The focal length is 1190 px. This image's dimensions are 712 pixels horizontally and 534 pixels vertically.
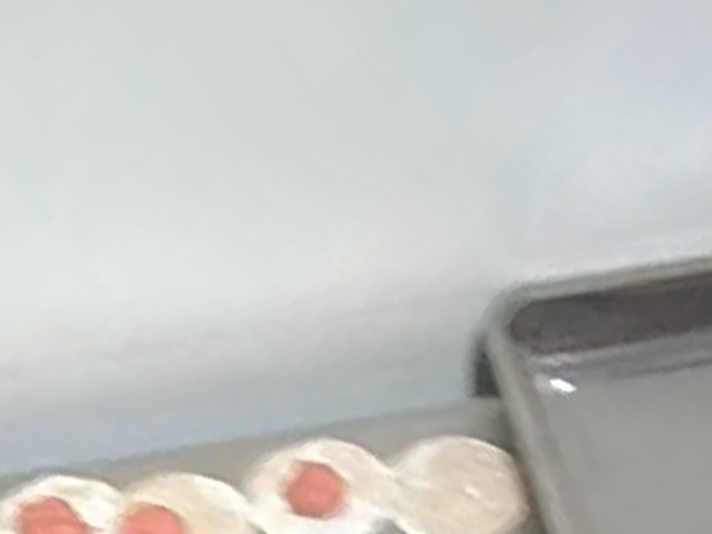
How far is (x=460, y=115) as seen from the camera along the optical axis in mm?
721

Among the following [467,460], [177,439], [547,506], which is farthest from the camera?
[177,439]

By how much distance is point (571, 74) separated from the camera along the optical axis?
696 mm

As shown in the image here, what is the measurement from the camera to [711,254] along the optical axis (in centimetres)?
74.2

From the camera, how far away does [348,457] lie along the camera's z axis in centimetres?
71.4

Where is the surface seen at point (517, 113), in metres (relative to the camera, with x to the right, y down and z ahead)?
(0.097, -0.092, 0.715)

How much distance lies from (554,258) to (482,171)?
0.236 ft

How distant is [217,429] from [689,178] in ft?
1.117

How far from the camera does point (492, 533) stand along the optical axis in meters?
0.658

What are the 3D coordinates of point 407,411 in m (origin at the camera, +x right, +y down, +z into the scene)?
(0.034, 0.094, 0.776)

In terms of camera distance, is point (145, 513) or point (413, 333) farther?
point (413, 333)

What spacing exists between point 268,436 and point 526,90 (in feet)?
0.907

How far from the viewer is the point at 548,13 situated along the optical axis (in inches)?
26.61

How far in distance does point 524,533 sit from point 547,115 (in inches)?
9.69

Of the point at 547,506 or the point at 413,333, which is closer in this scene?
the point at 547,506

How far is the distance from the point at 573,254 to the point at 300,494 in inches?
8.89

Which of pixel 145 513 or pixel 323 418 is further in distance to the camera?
pixel 323 418

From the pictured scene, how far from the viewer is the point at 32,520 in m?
0.685

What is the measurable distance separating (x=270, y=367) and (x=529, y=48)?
0.262 meters

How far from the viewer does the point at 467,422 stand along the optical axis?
2.532 feet

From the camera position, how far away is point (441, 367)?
2.534ft

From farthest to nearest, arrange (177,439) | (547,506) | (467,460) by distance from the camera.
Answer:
(177,439)
(467,460)
(547,506)

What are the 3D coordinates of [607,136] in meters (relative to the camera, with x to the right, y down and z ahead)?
(0.151, -0.079, 0.712)
